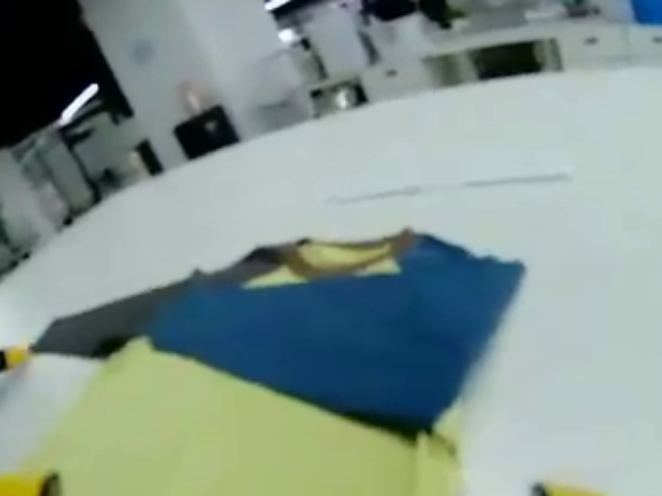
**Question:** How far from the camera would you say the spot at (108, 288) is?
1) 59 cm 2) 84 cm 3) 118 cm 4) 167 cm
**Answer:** 1)

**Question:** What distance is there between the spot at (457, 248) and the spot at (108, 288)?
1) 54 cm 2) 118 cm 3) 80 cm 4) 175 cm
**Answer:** 1)

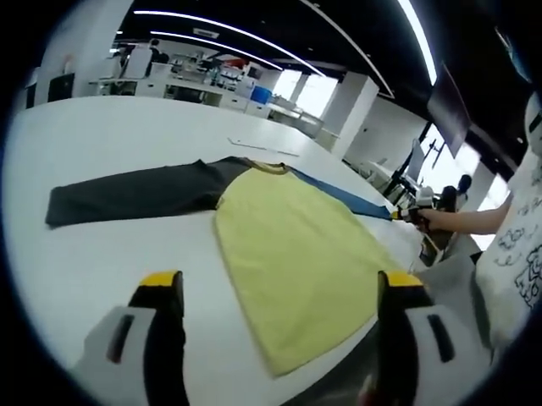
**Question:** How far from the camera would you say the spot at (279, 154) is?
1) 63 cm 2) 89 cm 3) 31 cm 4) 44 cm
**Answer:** 1)

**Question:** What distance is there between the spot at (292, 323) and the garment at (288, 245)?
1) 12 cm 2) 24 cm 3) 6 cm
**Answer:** 1)

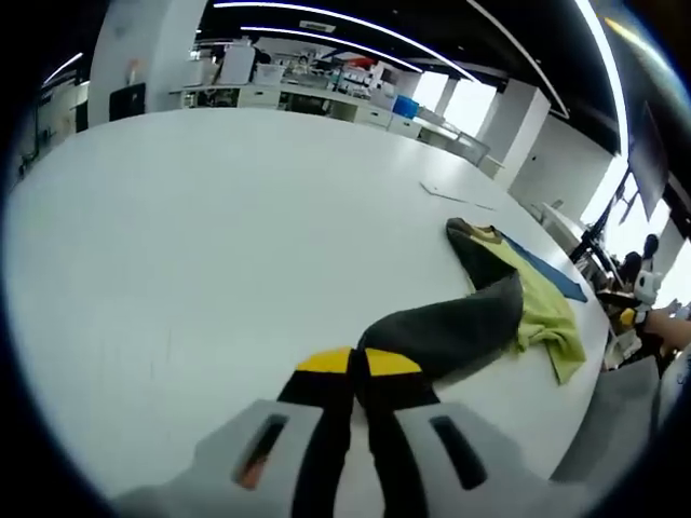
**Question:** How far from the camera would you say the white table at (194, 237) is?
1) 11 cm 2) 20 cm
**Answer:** 2)

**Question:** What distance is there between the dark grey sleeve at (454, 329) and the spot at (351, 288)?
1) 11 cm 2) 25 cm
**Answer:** 1)

